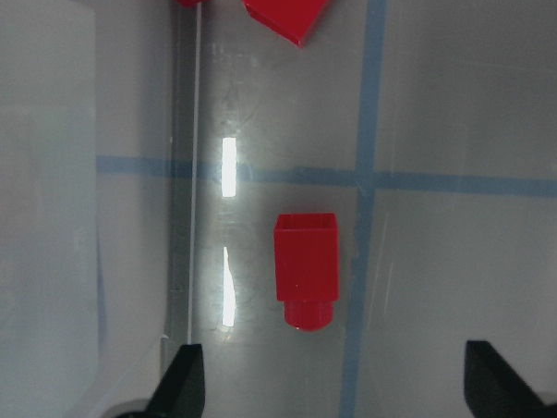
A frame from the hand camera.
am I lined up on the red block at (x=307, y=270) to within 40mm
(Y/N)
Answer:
Y
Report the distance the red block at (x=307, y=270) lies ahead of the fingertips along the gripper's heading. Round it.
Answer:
~0.05m
